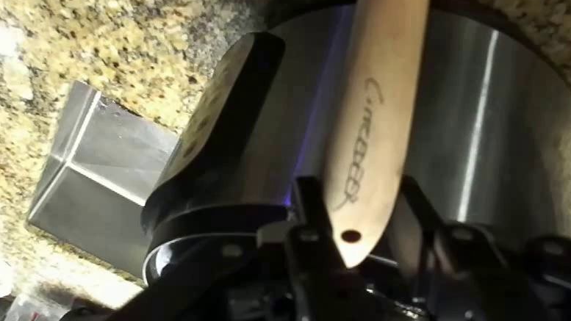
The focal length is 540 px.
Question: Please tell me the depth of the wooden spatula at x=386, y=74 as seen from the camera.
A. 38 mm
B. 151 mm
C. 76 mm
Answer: B

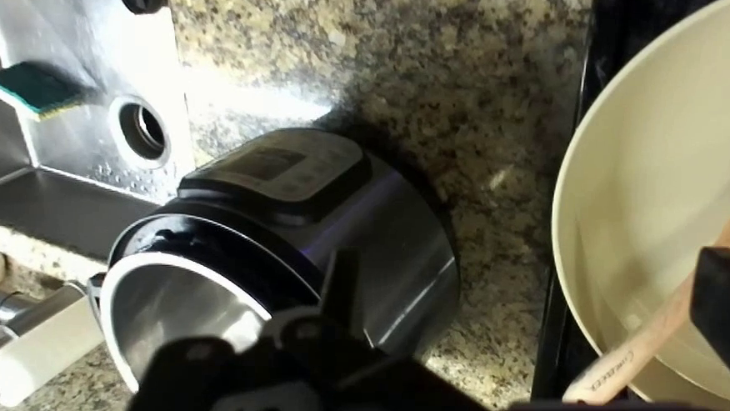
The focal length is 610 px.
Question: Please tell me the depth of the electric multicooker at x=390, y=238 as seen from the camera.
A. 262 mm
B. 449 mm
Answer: B

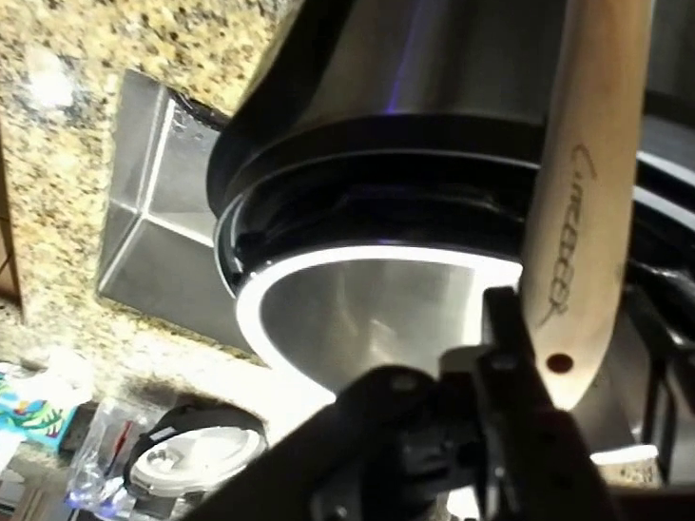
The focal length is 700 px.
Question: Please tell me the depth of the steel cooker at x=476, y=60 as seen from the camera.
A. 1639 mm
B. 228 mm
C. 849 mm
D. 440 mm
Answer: B

